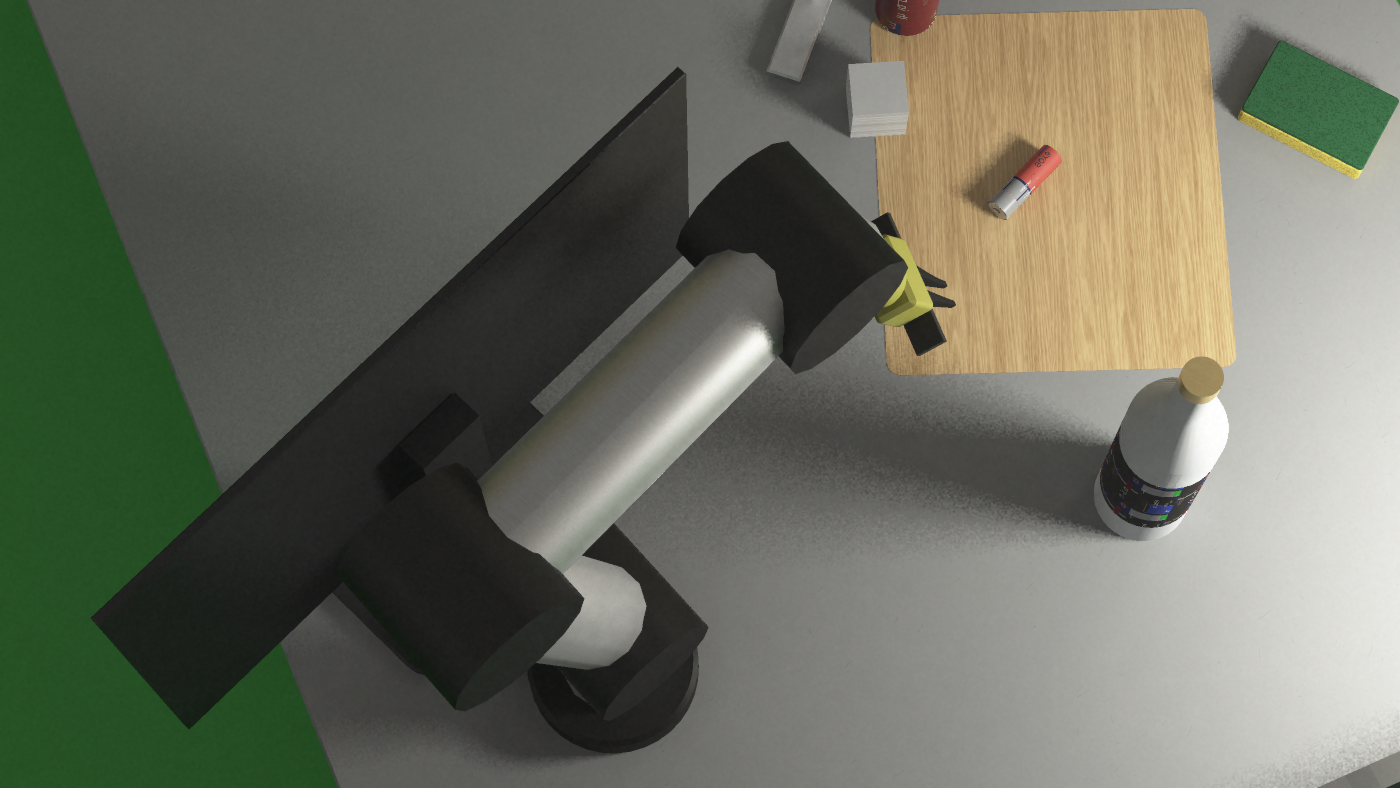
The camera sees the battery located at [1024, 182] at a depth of 2.34 metres.
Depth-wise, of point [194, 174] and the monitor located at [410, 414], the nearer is the monitor located at [410, 414].
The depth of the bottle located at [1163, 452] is 2.08 metres.
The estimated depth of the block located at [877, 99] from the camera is 2.34 metres.
